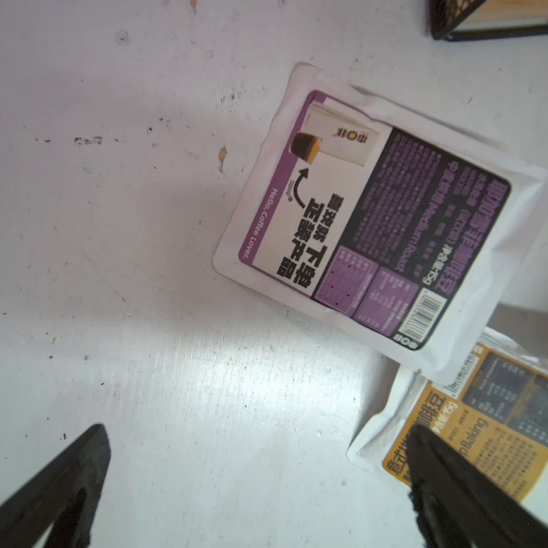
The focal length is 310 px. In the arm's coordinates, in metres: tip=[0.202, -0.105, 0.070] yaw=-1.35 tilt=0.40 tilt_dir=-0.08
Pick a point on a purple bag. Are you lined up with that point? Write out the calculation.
Purple bag: at (375, 223)
Where the gripper would land: (239, 364)
Error right in the picture ≈ 0.064 m
Error up in the picture ≈ 0.067 m
Picture right, in the arm's axes = (cos(yaw), sin(yaw)) = (cos(-1.35), sin(-1.35)) = (0.219, -0.976)
Picture up, in the arm's axes = (-sin(yaw), cos(yaw)) = (0.976, 0.219)
Move = error right * picture right + error up * picture up = 0.064 * (0.219, -0.976) + 0.067 * (0.976, 0.219) = (0.079, -0.048) m
Target = tip + move = (0.202, -0.105) + (0.079, -0.048) = (0.281, -0.153) m
Distance to move = sqrt(0.079^2 + (-0.048)^2) = 0.092 m
Lined up (within 0.02 m)? 0.092 >= 0.02, so no
